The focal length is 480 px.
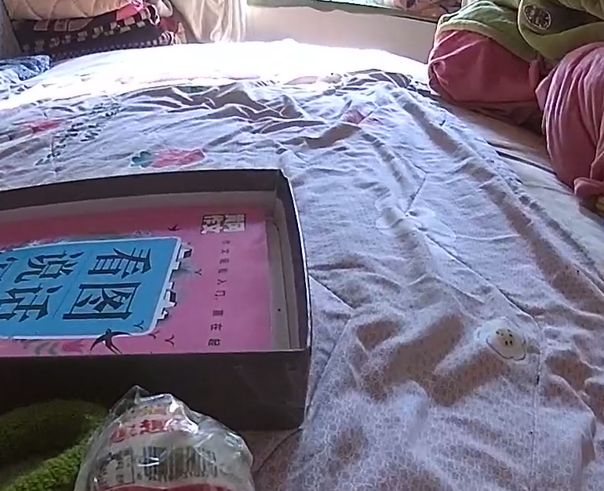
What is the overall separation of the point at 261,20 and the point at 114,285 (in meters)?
2.729

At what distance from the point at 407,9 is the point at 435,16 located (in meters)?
0.185

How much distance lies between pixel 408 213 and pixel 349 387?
219 mm

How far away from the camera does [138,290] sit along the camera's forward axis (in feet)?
0.848

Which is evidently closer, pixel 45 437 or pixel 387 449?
pixel 45 437

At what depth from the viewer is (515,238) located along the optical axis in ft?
1.212

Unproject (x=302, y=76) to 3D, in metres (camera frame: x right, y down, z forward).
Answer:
(0.013, -0.326, 0.886)

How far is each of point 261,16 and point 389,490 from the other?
286.8 centimetres

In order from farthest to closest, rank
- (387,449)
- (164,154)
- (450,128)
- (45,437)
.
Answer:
(450,128)
(164,154)
(387,449)
(45,437)

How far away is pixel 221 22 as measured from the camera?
243.9cm

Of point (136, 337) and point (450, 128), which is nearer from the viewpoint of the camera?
point (136, 337)

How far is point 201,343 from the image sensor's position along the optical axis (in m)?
0.214

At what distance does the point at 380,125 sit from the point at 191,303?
1.482 feet

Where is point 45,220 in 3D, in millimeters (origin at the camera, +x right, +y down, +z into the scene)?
(-202, -29, 350)

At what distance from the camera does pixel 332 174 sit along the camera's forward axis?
0.457 m

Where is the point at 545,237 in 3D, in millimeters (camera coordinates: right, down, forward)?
(192, -18, 347)

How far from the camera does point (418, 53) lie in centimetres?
280.8

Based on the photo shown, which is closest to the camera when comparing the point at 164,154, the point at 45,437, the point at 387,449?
the point at 45,437

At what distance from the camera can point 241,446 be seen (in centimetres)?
12.3

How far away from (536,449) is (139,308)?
208mm

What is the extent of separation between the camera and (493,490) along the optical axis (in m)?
0.157

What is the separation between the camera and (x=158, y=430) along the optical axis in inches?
4.51

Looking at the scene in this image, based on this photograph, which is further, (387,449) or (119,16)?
(119,16)
